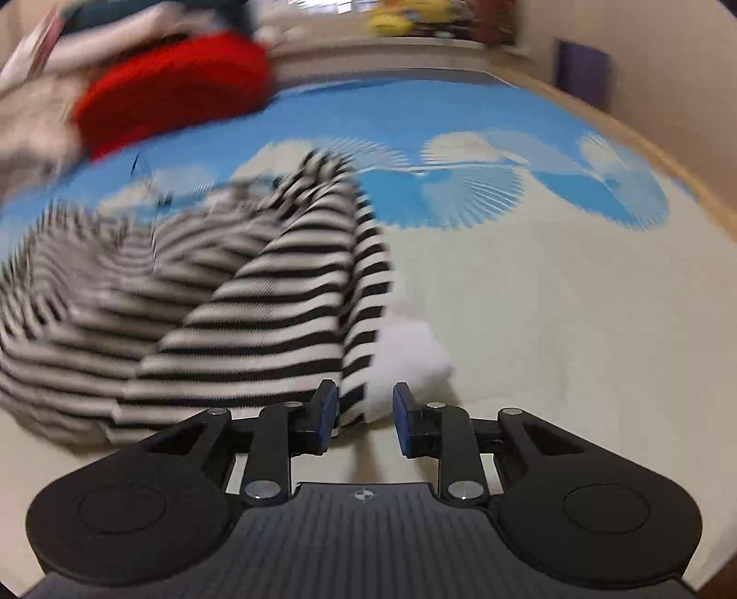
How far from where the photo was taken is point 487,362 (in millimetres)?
236

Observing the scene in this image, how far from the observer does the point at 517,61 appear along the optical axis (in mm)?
1063

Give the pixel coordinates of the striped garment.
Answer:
(258, 295)

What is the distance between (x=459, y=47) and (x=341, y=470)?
4.792 ft

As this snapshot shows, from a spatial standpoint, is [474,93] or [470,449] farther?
[474,93]

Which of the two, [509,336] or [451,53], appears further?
[451,53]

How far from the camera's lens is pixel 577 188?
0.409m

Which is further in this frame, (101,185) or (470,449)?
(101,185)

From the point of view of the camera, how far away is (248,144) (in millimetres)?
592

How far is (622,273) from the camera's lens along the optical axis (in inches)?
11.23

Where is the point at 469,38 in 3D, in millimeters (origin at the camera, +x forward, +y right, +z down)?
(1064, 430, -1148)

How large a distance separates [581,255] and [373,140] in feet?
1.288

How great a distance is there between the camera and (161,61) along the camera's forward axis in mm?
565

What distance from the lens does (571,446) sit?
0.069m

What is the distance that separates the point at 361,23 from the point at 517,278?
4.538 ft

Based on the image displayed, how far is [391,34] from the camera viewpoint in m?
0.996

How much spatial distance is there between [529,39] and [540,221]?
129.5 centimetres

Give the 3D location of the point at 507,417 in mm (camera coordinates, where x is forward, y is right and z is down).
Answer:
(86, 38, 29)
